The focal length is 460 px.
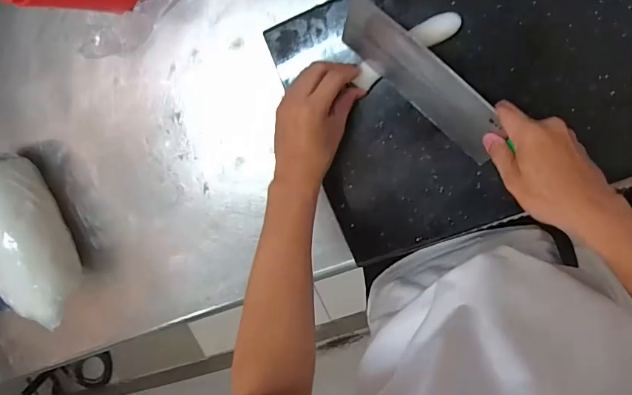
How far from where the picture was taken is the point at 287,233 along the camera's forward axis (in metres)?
0.447

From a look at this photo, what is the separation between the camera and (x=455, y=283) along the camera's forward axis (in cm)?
40.9

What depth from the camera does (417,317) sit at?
41.6 centimetres

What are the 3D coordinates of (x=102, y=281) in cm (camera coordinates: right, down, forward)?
(-36.4, 12.5, 69.0)

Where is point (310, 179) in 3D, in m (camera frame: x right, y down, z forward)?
(-0.006, -0.018, 0.460)

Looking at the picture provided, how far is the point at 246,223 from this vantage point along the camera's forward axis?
2.016ft

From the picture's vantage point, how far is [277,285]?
0.423 meters

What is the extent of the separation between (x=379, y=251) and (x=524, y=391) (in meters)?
0.326

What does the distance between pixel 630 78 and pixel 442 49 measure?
22.6 centimetres

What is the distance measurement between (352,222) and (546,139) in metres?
0.267

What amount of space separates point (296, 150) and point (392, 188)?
13.4 cm

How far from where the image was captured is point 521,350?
267mm

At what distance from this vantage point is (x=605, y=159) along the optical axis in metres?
0.451

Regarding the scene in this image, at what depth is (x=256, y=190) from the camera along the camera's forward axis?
595 millimetres

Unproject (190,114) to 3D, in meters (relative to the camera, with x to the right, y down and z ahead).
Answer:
(-0.170, -0.109, 0.582)

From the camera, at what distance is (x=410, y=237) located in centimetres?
53.8
